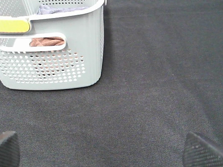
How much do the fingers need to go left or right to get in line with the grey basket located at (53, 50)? 8.2 cm left.
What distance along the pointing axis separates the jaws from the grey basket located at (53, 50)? 26.4 cm.
